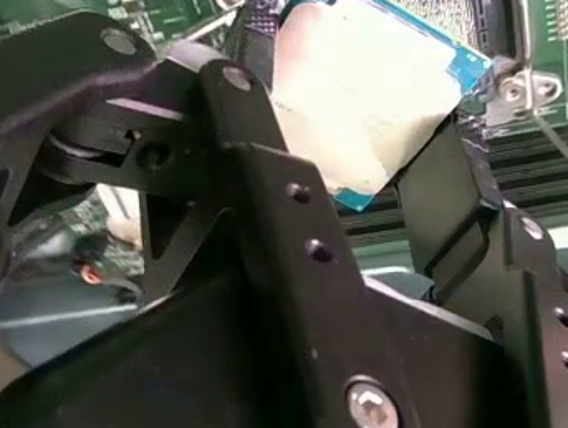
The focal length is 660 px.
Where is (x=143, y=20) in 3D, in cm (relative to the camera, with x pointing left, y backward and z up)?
(4.6, -21.0, 6.3)

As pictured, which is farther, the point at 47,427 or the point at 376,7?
the point at 376,7

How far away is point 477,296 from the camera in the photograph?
0.360ft

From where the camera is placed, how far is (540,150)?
229 millimetres

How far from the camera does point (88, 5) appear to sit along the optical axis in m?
0.208

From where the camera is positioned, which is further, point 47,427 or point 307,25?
point 307,25

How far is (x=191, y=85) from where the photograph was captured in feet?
0.364

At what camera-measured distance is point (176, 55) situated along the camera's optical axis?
11.6cm

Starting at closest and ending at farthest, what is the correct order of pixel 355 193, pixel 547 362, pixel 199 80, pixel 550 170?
pixel 547 362, pixel 199 80, pixel 355 193, pixel 550 170

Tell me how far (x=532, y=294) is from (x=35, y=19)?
0.183m

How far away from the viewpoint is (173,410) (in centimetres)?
6.3

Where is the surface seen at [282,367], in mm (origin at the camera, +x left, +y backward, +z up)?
(0, -67, -15)

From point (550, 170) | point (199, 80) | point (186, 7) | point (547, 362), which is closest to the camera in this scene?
point (547, 362)

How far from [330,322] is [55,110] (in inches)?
1.79

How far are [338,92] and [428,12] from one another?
2.85 inches

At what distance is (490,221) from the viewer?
124mm

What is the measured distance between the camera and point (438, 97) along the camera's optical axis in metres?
0.142

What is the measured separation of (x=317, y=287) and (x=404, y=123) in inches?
3.26

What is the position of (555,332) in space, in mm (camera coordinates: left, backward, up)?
(-36, -89, -16)

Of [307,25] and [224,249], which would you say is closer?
[224,249]

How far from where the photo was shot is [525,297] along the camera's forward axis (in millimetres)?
95

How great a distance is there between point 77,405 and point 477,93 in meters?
0.184
